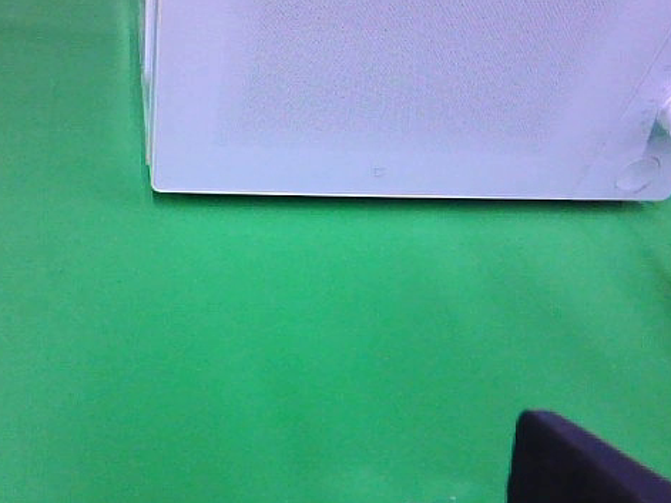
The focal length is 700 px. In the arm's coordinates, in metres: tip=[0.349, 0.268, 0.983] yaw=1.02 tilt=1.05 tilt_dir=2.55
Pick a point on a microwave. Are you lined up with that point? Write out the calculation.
Microwave: at (412, 86)
Where the gripper would land if lowered straight down: below the picture
Gap right in the picture ≈ 0.118 m
Gap up in the picture ≈ 0.329 m
Picture right, in the arm's axes = (cos(yaw), sin(yaw)) = (cos(1.02), sin(1.02)) = (0.523, 0.852)
Picture up, in the arm's axes = (-sin(yaw), cos(yaw)) = (-0.852, 0.523)
Move = gap right × picture right + gap up × picture up = 0.118 × (0.523, 0.852) + 0.329 × (-0.852, 0.523) = (-0.219, 0.273) m
Target = tip + move = (0.349, 0.268) + (-0.219, 0.273) = (0.130, 0.541) m
Length of the move = √((-0.219)² + 0.273²) = 0.350 m
Lined up (within 0.02 m)? 0.350 ≥ 0.02, so no
